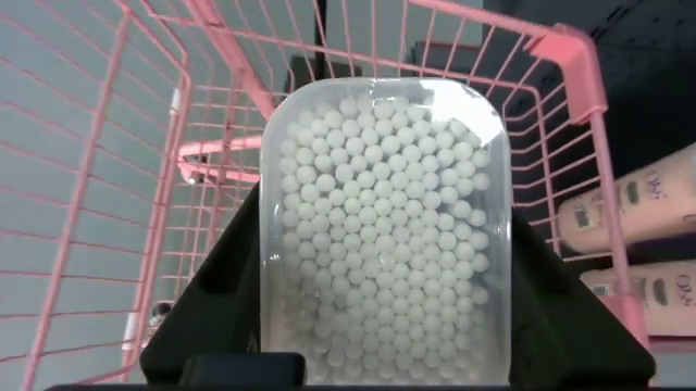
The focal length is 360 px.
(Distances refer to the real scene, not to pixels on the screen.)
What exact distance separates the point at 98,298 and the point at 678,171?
1.058m

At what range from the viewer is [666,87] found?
424 mm

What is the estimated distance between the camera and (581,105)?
0.301 meters

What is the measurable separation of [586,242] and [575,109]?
0.677 feet

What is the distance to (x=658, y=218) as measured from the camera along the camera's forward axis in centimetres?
35.4

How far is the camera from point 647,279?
0.363 m

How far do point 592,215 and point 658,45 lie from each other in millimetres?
184

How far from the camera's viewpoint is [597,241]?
42.3cm

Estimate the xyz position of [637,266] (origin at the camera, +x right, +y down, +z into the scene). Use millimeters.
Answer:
(310, 70, 391)

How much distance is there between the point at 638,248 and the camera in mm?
421

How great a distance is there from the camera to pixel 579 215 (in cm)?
43.9

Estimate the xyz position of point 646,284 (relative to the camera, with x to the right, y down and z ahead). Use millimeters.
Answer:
(295, 82, 362)

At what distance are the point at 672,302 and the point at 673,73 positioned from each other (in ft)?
0.827

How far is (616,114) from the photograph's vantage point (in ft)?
1.485

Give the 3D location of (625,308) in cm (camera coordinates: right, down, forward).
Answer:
(18.8, 7.4, 24.8)

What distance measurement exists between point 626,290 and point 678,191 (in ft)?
0.497

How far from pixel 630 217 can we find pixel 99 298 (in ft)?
3.346

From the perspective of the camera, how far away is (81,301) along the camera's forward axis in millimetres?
833
